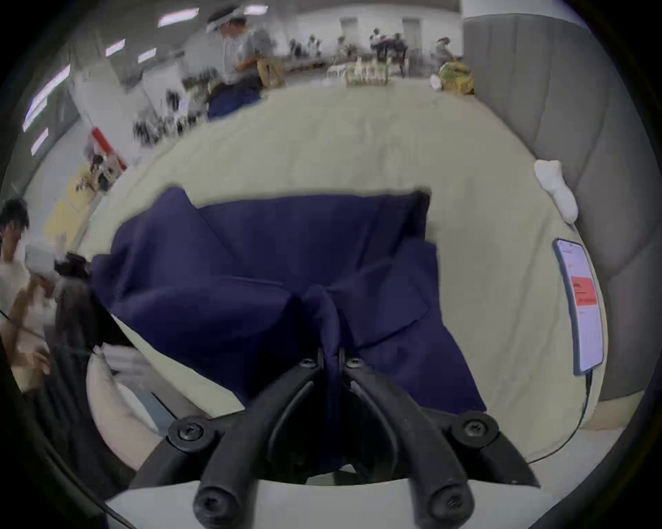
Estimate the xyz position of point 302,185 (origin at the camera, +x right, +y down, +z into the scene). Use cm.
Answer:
(-3.2, -8.9, 20.7)

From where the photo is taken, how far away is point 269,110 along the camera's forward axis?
39.3cm

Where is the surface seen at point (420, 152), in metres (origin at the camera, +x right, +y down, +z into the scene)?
(0.114, -0.145, 0.209)

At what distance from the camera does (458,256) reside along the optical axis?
0.460 feet

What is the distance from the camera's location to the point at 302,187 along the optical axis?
0.20m

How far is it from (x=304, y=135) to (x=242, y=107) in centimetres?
49.6

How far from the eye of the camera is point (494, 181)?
0.17 meters

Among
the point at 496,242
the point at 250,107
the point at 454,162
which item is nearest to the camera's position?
the point at 496,242

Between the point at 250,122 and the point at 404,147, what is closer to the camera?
the point at 404,147

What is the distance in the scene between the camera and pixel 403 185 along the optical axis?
18.3cm

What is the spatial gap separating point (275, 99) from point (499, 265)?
0.71 m

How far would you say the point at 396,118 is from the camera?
0.871 feet

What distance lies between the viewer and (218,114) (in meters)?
0.55

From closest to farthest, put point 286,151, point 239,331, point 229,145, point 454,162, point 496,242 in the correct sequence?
point 239,331
point 496,242
point 454,162
point 286,151
point 229,145

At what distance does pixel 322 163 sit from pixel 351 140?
66 mm

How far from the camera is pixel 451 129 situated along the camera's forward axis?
238 millimetres

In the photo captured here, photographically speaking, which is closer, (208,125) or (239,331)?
(239,331)

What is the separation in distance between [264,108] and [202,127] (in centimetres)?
30.7

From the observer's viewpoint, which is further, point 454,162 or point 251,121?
point 251,121

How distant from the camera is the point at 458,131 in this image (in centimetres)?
23.3

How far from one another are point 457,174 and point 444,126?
0.15 m

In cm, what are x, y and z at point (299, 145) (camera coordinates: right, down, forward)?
(-4.6, -17.7, 25.4)

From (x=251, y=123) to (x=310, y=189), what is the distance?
342 millimetres
